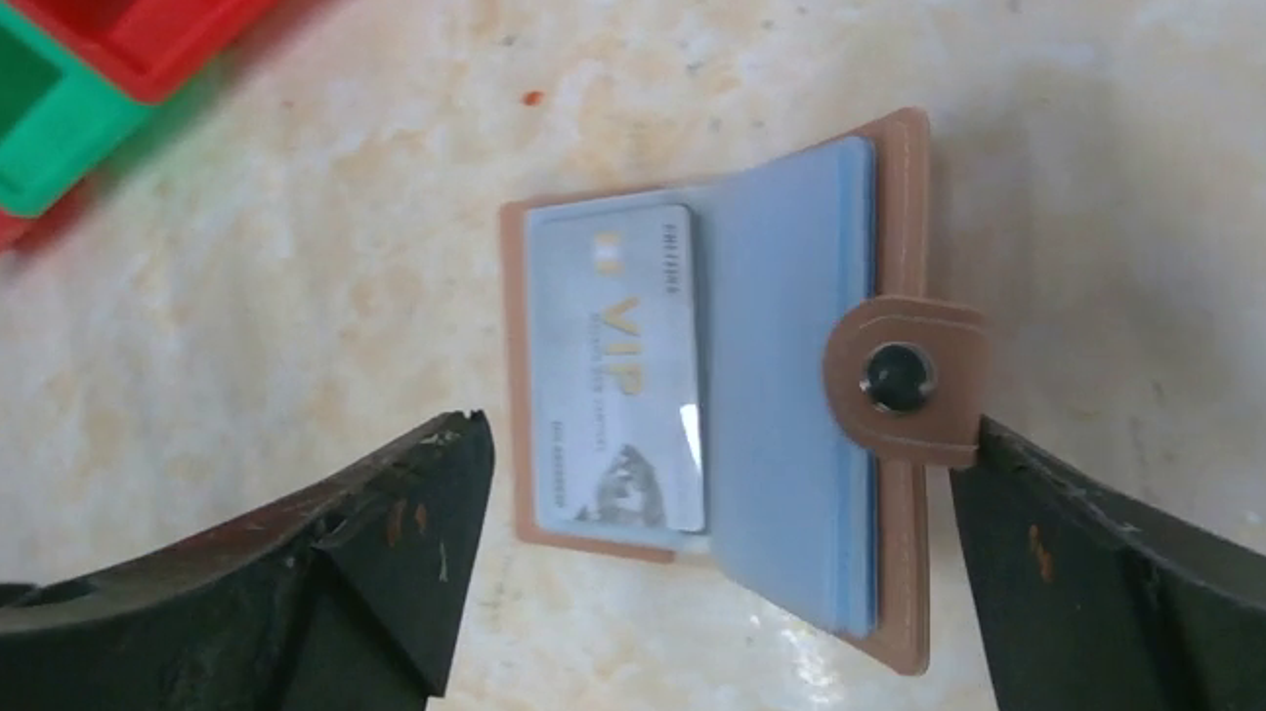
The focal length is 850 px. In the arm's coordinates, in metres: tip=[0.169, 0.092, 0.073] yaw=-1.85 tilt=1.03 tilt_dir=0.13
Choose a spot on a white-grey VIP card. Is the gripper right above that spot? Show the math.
White-grey VIP card: pixel (610, 278)
Where the gripper would land: (788, 419)
Offset right in the picture ≈ -0.071 m
Offset up in the picture ≈ 0.034 m
Picture right, in the arm's axes = (cos(yaw), sin(yaw)) = (cos(-1.85), sin(-1.85)) = (-0.276, -0.961)
Picture up, in the arm's axes = (-sin(yaw), cos(yaw)) = (0.961, -0.276)
Move = offset right * picture right + offset up * picture up = -0.071 * (-0.276, -0.961) + 0.034 * (0.961, -0.276) = (0.052, 0.059) m
Goal = tip + move = (0.169, 0.092) + (0.052, 0.059) = (0.221, 0.151) m
Distance to move = sqrt(0.052^2 + 0.059^2) = 0.079 m
Lined up (within 0.02 m)? 0.079 >= 0.02, so no
